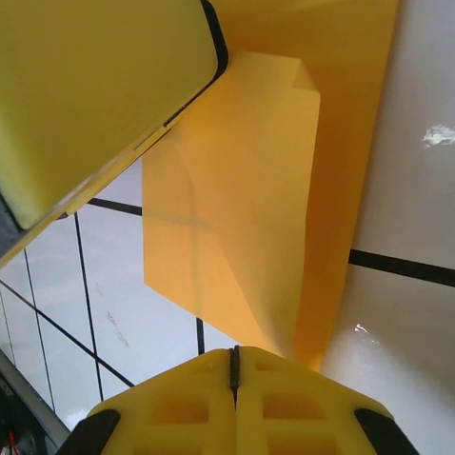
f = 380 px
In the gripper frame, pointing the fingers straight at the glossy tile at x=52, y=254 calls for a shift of 5 inches to the left and 2 inches down.
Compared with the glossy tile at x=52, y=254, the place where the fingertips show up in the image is lower.
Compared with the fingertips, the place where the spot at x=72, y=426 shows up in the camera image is lower.
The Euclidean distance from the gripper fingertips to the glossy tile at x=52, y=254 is 8 inches.
